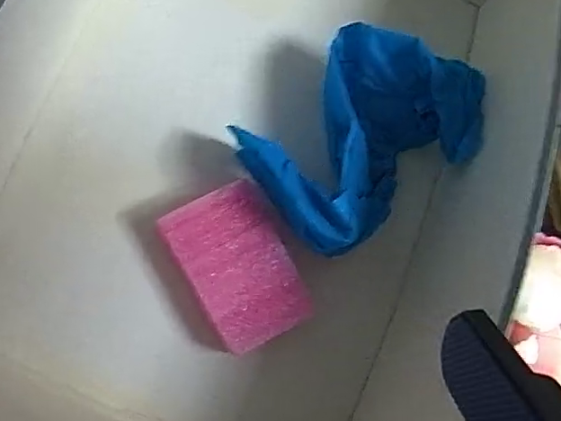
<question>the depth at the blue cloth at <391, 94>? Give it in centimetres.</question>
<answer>24.6</answer>
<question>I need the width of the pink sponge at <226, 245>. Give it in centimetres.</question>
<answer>4.2</answer>
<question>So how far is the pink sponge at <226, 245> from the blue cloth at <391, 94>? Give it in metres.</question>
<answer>0.103</answer>
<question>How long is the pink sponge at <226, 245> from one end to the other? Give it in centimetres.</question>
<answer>6.7</answer>
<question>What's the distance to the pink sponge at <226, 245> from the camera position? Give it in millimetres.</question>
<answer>230</answer>
